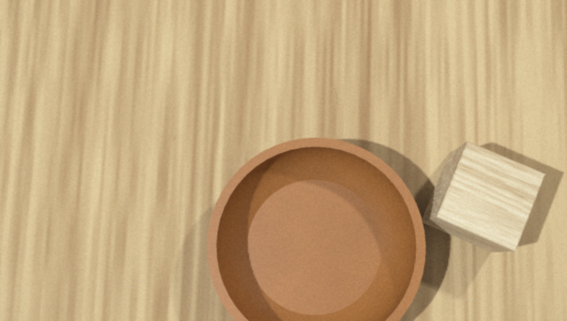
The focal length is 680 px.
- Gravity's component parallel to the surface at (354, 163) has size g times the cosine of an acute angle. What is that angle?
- 21 degrees
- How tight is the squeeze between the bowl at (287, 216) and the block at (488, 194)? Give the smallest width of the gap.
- 0.6 centimetres
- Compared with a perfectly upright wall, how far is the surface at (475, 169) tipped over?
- 90 degrees
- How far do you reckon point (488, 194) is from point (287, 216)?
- 9.9 centimetres
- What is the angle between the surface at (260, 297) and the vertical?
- 50 degrees
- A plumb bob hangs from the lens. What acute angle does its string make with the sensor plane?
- 81 degrees
